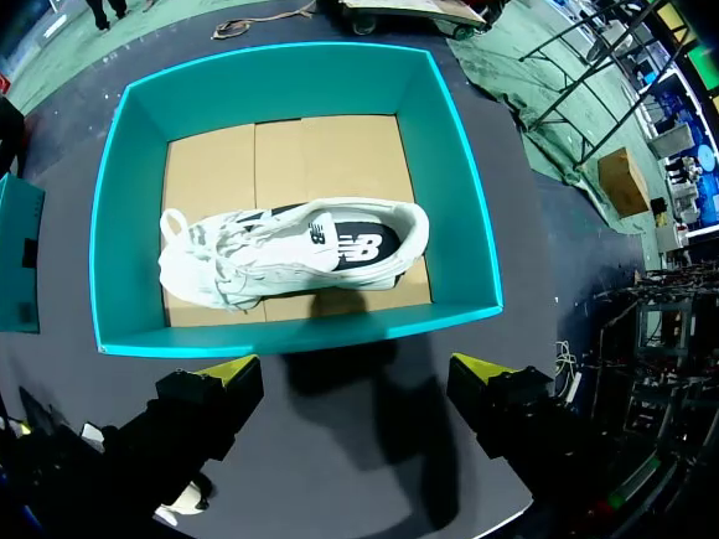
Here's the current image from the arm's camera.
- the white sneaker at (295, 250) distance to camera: 22.5 centimetres
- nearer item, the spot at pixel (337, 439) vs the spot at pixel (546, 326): the spot at pixel (337, 439)
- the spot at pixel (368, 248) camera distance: 27.9 centimetres
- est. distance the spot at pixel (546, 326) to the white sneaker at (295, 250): 44.0 centimetres
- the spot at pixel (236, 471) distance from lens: 26.7 centimetres
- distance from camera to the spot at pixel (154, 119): 22.9 centimetres
